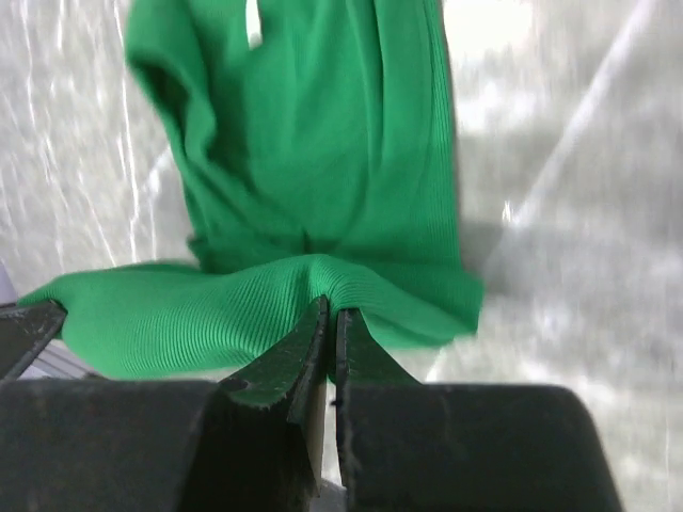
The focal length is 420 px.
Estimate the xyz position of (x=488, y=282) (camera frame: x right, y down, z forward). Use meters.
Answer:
(0.073, 0.015, 0.221)

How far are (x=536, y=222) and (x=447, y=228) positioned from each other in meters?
0.042

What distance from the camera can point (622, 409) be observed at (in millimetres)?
210

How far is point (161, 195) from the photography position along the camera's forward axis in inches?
13.19

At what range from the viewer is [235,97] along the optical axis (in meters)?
0.249

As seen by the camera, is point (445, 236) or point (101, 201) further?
point (101, 201)

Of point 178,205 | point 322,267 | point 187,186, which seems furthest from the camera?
point 178,205

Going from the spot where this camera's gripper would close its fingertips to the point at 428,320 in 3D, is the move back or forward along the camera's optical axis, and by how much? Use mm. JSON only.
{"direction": "forward", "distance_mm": 48}

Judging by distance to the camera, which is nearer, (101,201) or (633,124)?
(633,124)

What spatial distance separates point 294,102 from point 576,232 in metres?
0.157

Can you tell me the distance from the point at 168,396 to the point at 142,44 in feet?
0.828

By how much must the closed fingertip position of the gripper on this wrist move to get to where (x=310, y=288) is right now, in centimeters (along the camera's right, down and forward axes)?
(-0.9, -0.6, 0.1)

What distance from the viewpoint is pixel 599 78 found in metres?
0.164

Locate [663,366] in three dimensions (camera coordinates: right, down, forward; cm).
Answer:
(14.6, 5.2, 19.3)

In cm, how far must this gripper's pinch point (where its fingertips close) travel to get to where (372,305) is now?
1.5

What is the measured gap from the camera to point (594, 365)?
0.209 metres

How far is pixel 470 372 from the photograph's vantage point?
0.816 ft

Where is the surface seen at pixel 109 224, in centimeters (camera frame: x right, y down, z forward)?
(-22.7, -2.8, 39.3)

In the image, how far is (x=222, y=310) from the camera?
0.523 ft

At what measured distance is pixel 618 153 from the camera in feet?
0.559

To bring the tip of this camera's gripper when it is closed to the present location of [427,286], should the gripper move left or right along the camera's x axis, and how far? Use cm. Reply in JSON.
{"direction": "right", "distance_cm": 4.5}

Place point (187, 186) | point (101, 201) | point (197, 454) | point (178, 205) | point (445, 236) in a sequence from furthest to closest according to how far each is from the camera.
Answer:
1. point (101, 201)
2. point (178, 205)
3. point (187, 186)
4. point (445, 236)
5. point (197, 454)

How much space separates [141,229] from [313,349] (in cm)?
32.9

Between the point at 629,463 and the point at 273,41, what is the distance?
0.293 metres

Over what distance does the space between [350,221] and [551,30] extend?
0.427 ft

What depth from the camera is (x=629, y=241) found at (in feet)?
0.592

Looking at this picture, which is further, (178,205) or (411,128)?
(178,205)
